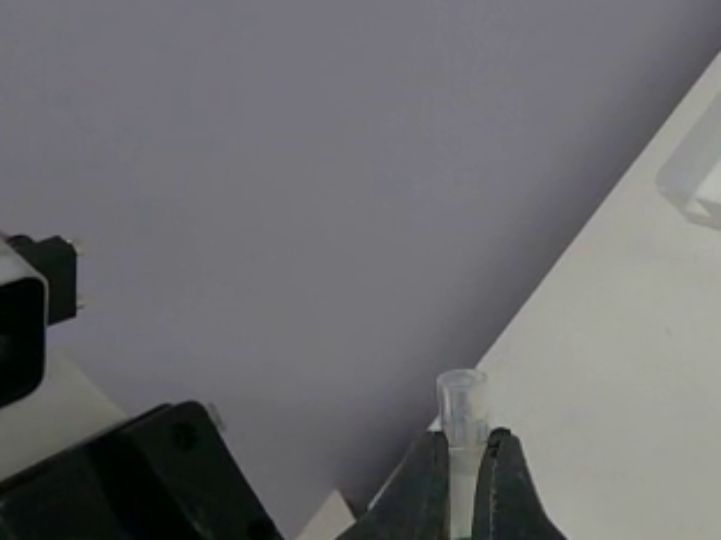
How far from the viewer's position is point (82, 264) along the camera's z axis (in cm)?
68.9

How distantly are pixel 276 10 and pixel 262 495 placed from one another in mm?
382

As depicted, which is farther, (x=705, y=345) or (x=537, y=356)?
(x=537, y=356)

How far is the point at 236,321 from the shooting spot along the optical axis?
0.728m

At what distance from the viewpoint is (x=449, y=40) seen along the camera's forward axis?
0.722 m

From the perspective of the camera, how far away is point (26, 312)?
22.5cm

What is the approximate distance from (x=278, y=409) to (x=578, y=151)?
0.333 metres

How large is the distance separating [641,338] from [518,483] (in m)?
0.500

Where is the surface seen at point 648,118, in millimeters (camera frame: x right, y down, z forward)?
(252, -133, 779)

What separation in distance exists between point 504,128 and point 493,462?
2.126 feet

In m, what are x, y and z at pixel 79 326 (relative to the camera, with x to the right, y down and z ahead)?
(-0.202, 0.043, 0.698)

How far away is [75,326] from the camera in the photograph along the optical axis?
697mm

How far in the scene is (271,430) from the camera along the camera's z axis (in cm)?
75.4

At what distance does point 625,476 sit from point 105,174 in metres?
0.417

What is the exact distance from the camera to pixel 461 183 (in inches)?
29.48

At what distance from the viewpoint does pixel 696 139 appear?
2.052 feet

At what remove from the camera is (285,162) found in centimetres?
71.0

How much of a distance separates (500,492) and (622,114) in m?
0.712

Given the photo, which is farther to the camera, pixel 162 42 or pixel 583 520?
pixel 162 42

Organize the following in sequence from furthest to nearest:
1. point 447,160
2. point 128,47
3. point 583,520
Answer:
point 447,160, point 128,47, point 583,520

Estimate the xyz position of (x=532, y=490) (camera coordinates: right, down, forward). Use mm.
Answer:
(22, 28, 113)

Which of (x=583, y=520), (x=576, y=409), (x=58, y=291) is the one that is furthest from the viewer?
(x=576, y=409)

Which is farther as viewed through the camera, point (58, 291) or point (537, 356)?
point (537, 356)
